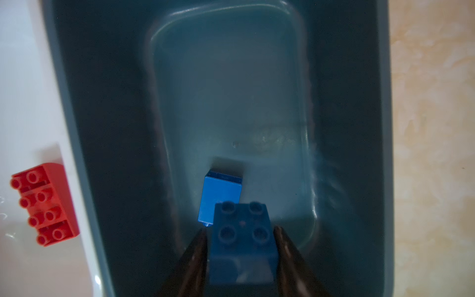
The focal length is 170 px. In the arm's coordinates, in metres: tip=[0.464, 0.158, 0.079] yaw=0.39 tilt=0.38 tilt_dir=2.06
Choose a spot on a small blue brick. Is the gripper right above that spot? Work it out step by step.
Small blue brick: at (243, 253)
Spot straight below the gripper: (237, 236)
Offset right in the image ~ 0.003 m
Offset up in the image ~ 0.008 m (measured in the arm's xy plane; from this camera angle, the point appears below the landing spot)
Image right, in the arm's axes = (cos(yaw), sin(yaw)) = (cos(0.39), sin(0.39)) = (0.925, 0.380)
Image up, in the arm's axes = (-sin(yaw), cos(yaw)) = (-0.380, 0.925)
Move = offset right * image right + offset up * image up = 0.003 * (0.925, 0.380) + 0.008 * (-0.380, 0.925) = (0.000, 0.009) m
Goal = tip + move = (0.464, 0.158) + (0.000, 0.009) = (0.464, 0.167) m
Distance to move = sqrt(0.000**2 + 0.009**2) = 0.009 m
Lined up (within 0.02 m)? 0.009 < 0.02, so yes
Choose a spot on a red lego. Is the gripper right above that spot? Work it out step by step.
Red lego: at (45, 177)
Spot straight below the gripper: (237, 236)
Offset right in the image ~ -0.163 m
Offset up in the image ~ 0.019 m
Image right, in the arm's axes = (cos(yaw), sin(yaw)) = (cos(0.39), sin(0.39)) = (0.925, 0.380)
Image up, in the arm's axes = (-sin(yaw), cos(yaw)) = (-0.380, 0.925)
Move = offset right * image right + offset up * image up = -0.163 * (0.925, 0.380) + 0.019 * (-0.380, 0.925) = (-0.158, -0.044) m
Goal = tip + move = (0.464, 0.158) + (-0.158, -0.044) = (0.306, 0.114) m
Distance to move = sqrt((-0.158)**2 + (-0.044)**2) = 0.164 m
Lined up (within 0.02 m)? 0.164 >= 0.02, so no
